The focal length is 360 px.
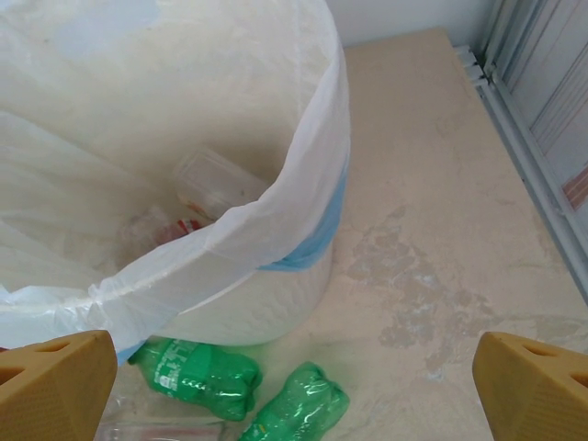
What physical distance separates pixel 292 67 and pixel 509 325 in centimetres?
34.6

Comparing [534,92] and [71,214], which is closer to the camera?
[71,214]

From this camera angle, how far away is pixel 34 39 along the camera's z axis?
269 millimetres

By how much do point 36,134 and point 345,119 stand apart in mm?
251

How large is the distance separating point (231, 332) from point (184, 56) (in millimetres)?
247

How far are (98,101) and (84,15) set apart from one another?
2.76 inches

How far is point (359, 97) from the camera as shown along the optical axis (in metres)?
0.553

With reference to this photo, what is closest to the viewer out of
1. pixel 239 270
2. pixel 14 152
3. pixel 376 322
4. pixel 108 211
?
pixel 239 270

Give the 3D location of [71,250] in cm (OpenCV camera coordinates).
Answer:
(-19.1, 2.8, 31.1)

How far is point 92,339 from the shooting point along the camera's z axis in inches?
3.38

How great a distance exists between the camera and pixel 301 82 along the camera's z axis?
0.889 feet

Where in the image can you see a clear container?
(216,185)

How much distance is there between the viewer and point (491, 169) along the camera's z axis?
1.534ft

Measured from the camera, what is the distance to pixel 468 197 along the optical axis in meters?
0.455

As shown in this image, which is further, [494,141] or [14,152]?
[494,141]

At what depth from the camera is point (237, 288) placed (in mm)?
208

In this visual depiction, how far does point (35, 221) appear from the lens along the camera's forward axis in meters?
0.282

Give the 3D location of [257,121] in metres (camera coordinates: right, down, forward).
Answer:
(-0.036, -0.102, 0.384)
